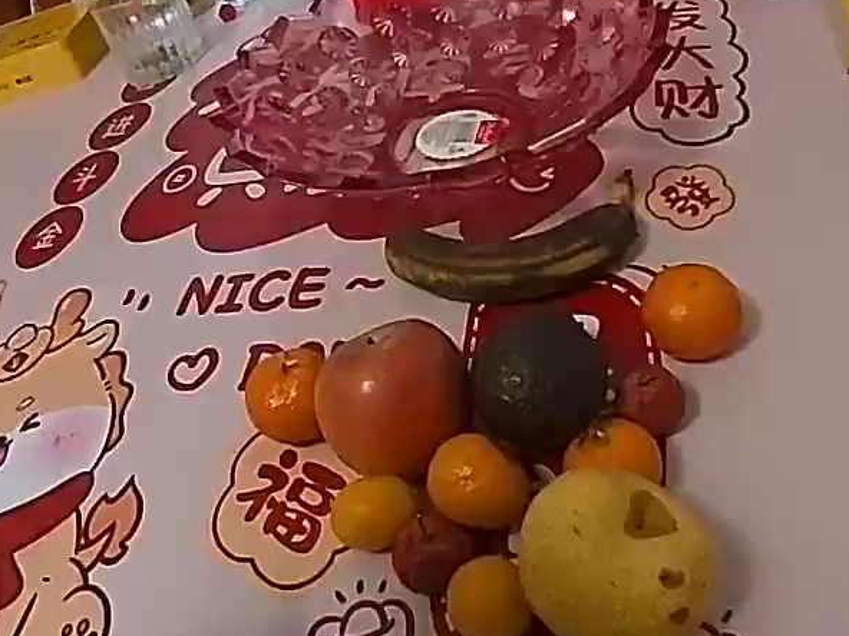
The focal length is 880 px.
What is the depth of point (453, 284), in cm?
42.9
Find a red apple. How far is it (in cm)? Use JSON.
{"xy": [392, 397], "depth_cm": 35.3}
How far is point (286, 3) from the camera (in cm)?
72.5
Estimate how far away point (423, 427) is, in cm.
35.5
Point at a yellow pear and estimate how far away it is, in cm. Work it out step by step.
Position in the image: (618, 562)
Opposite edges: (540, 493), (688, 632)
Size in the image = sqrt((688 - 540)**2 + (632 - 493)**2) = 203 px
Real size ~ 6.9 cm
Depth = focal length * real size / size in the image = 880 * 6.9 / 203 = 29.9 cm
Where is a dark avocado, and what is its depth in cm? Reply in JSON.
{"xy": [539, 383], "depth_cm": 34.3}
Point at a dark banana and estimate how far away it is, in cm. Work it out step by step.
Position in the image: (514, 258)
Opposite edges: (407, 283), (639, 223)
Size in the image = sqrt((639 - 407)**2 + (283 - 223)**2) = 240 px
Real size ~ 12.1 cm
Depth = focal length * real size / size in the image = 880 * 12.1 / 240 = 44.4 cm
